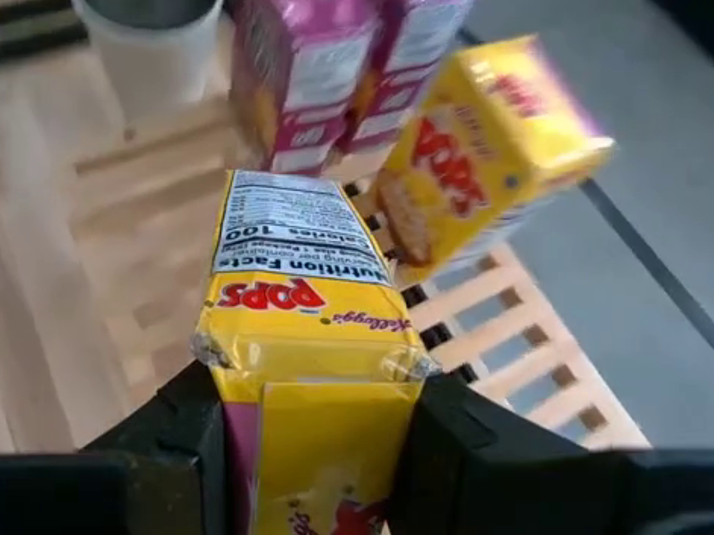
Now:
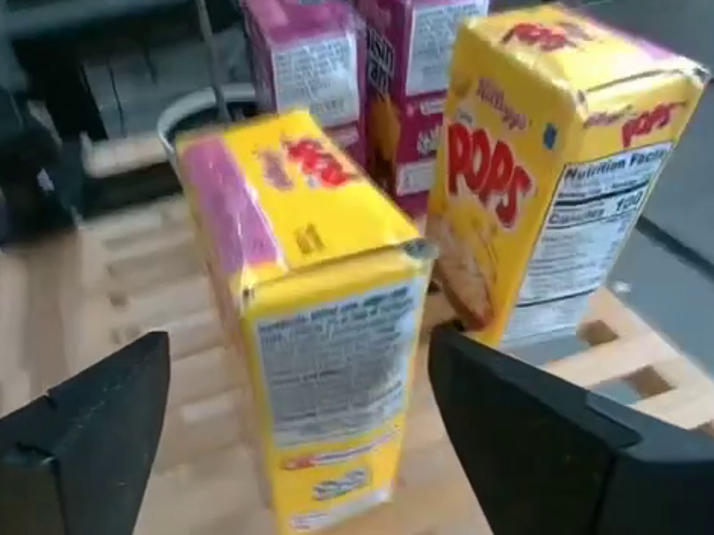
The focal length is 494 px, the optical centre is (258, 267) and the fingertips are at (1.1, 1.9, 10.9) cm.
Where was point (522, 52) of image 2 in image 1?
[503, 108]
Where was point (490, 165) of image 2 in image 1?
[452, 166]
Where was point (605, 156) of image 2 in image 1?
[540, 196]
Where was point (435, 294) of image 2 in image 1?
[380, 230]
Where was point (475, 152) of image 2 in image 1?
[441, 148]
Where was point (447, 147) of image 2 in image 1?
[417, 132]
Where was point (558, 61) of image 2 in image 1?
[531, 131]
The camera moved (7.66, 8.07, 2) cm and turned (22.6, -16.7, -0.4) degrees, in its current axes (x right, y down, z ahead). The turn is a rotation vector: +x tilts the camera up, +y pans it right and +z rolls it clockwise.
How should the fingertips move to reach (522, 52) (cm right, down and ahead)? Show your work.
Match in image 1: (503, 108)
Lens distortion: small
With the camera's turn undone = (503, 108) rotated by (-22.6, 16.7, 0.4) degrees = (701, 300)
Parallax in y = 300 - 52 = 248 px
Pixels from centre = 300 - 267 = 33 px
Depth = (focal length * move down - pixels from centre * move ahead) / parallax = (494 * 8.07 - 33 * 2) / 248 = (3986.58 - 66) / 248 = 3920.58 / 248 = 15.8 cm
Right of the camera = (x - centre x) * depth / focal length = (522 - 258) * 15.8 / 494 = 8.4 cm
Down from the camera = (y - centre y) * depth / focal length = (52 - 267) * 15.8 / 494 = -6.9 cm
From the fingertips = (right, down, depth) - fingertips = (8.4, -6.9, 15.8) - (1.1, 1.9, 10.9) = (7.3, -8.8, 4.9) cm
Between the fingers? no
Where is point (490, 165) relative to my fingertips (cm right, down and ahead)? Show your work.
Match in image 1: (452, 166)
Lens distortion: small
With the camera's turn undone = (452, 166) rotated by (-22.6, 16.7, 0.4) degrees = (647, 367)
Parallax in y = 367 - 165 = 202 px
Pixels from centre = 367 - 267 = 100 px
Depth = (focal length * move down - pixels from centre * move ahead) / parallax = (494 * 8.07 - 100 * 2) / 202 = (3986.58 - 200) / 202 = 3786.58 / 202 = 18.7 cm
Right of the camera = (x - centre x) * depth / focal length = (490 - 258) * 18.7 / 494 = 8.8 cm
Down from the camera = (y - centre y) * depth / focal length = (165 - 267) * 18.7 / 494 = -3.9 cm
From the fingertips = (right, down, depth) - fingertips = (8.8, -3.9, 18.7) - (1.1, 1.9, 10.9) = (7.7, -5.8, 7.8) cm
Between the fingers? no
